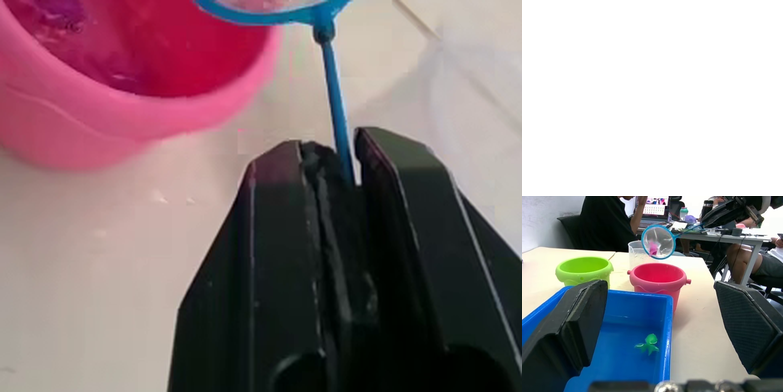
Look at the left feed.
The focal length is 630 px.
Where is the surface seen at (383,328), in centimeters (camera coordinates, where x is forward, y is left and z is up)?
(6.5, -1.2, -1.3)

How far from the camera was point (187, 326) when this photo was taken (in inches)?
2.53

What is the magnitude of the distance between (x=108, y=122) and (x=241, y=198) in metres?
0.126

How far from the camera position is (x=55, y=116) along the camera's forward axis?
0.666 feet

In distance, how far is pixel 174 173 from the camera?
0.256m

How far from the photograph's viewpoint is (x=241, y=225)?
70mm

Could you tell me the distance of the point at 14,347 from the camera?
0.216 meters

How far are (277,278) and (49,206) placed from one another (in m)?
0.185

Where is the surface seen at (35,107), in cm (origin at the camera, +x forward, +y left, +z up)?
(19.9, 7.1, 2.8)

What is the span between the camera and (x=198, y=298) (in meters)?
0.066

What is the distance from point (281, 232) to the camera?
6.8cm

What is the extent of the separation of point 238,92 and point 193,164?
0.062m

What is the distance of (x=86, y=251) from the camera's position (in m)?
0.234

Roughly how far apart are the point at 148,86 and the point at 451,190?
20.4 cm

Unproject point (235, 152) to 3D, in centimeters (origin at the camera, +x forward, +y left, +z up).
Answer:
(27.1, 1.1, 1.9)

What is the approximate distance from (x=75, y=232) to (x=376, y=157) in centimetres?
17.7

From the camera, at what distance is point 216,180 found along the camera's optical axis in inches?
10.39
